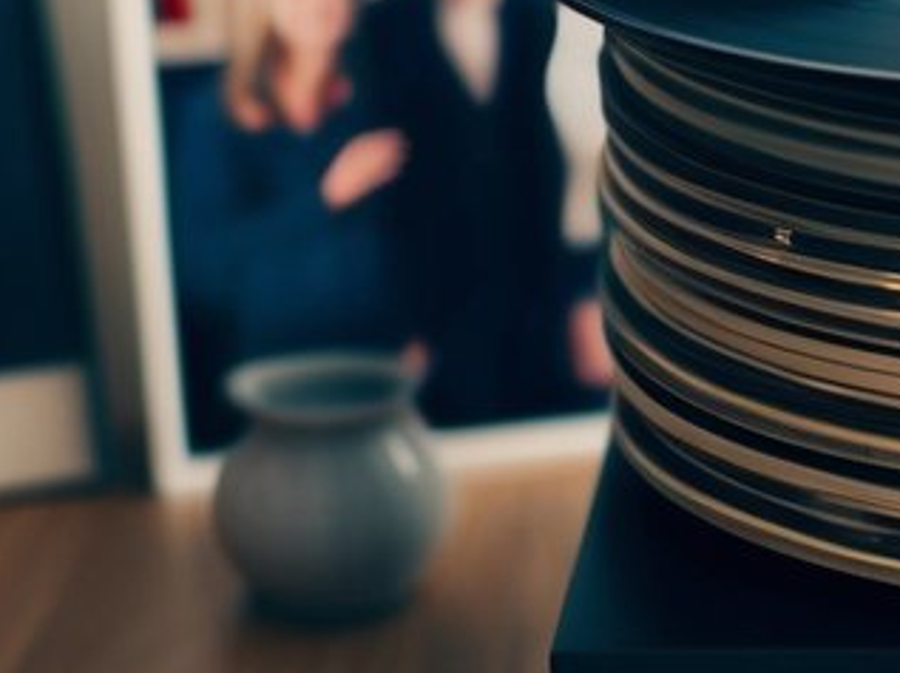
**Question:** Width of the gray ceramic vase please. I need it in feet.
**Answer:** 0.2 feet

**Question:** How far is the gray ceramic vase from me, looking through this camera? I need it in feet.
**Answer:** 4.1 feet

